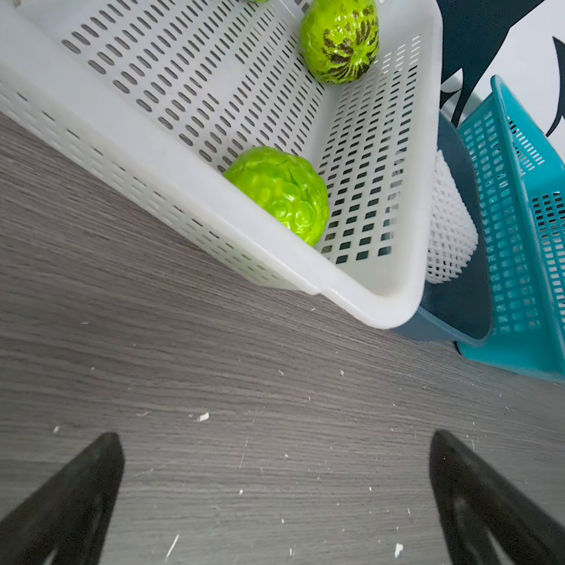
Are your fingers closer to the white basket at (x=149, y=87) or the bright green custard apple at (x=275, y=177)?
the bright green custard apple
In the photo, does the bare green custard apple at (x=338, y=34) appear to the left of the hand?
nope
What's the approach distance from the fingertips to the bare green custard apple at (x=338, y=34)?
274 mm
